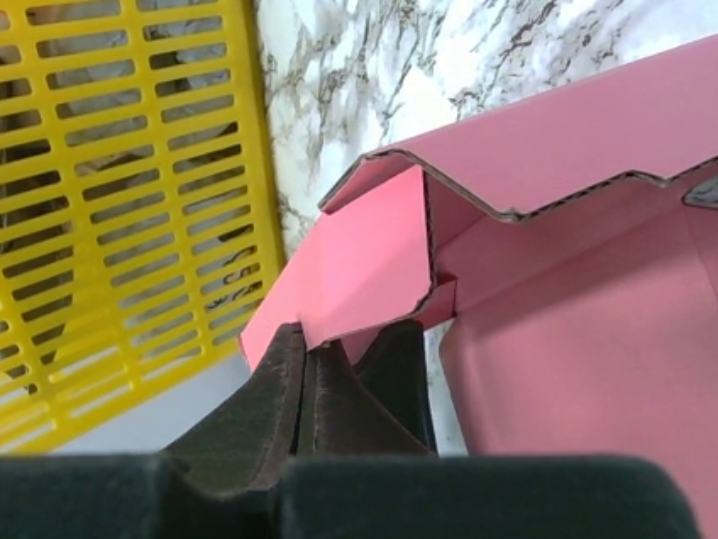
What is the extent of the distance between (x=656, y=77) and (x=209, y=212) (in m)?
0.31

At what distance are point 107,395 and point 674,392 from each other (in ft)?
1.14

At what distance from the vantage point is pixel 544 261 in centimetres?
18.7

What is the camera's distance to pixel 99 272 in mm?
363

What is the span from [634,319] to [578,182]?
3.35 inches

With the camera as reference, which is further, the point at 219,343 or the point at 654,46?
the point at 219,343

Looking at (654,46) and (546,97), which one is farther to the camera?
(654,46)

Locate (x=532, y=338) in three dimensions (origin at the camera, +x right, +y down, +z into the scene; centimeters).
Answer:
(5.2, 2.0, 20.1)

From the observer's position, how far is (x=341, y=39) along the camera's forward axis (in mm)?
268

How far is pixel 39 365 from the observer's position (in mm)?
372

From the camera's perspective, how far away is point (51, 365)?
37.7 cm

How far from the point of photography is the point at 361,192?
0.426 ft

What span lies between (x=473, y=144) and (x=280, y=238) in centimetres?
34.1

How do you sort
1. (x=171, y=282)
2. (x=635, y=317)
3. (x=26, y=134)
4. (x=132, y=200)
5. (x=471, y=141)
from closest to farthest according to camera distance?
(x=471, y=141)
(x=635, y=317)
(x=26, y=134)
(x=132, y=200)
(x=171, y=282)

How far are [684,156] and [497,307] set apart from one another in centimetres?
13.0

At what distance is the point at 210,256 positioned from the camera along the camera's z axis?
401 mm

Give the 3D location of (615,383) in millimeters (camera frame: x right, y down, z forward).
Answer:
(65, 29, 171)

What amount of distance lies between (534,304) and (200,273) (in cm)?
25.5

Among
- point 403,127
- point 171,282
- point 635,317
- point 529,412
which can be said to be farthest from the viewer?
point 171,282

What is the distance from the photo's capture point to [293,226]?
409 millimetres

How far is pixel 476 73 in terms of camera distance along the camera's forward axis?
0.638 feet

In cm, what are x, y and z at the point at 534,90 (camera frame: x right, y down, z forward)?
(4.6, -4.7, 17.5)

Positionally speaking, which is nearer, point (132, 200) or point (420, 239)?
point (420, 239)
